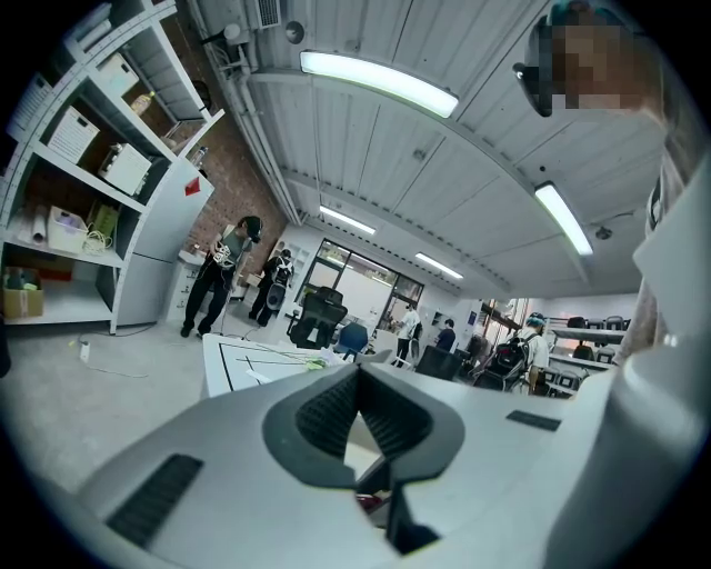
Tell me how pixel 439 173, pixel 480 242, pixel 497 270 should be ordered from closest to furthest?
pixel 439 173 < pixel 480 242 < pixel 497 270

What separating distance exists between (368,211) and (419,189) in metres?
1.022

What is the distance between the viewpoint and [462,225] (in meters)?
2.349

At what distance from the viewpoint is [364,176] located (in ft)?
7.572

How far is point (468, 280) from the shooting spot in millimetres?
3701

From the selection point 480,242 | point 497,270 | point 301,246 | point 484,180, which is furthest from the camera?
point 301,246

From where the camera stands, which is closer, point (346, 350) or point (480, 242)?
point (346, 350)

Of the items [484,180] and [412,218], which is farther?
[412,218]

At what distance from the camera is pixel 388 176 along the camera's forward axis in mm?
2124

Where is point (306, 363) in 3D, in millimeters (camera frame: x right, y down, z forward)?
(-187, 298, 563)

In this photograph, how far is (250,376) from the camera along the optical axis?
346 millimetres

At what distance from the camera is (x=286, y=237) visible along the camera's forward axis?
4.016 m

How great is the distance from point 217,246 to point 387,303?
350.0 cm

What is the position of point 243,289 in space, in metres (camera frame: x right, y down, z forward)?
(-2.575, 0.160, 3.387)

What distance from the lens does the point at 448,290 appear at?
13.668 ft

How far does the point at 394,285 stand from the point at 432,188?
97.37 inches

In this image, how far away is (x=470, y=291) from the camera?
156.26 inches

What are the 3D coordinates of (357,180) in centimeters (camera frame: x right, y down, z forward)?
(-0.2, -164.4, 245.9)

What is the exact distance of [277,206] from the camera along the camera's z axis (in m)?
3.404

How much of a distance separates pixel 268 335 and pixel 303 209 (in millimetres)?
3123

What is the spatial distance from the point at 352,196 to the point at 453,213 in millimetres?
1747

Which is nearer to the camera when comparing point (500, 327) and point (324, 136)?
point (324, 136)

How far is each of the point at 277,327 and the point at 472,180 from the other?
4021 mm
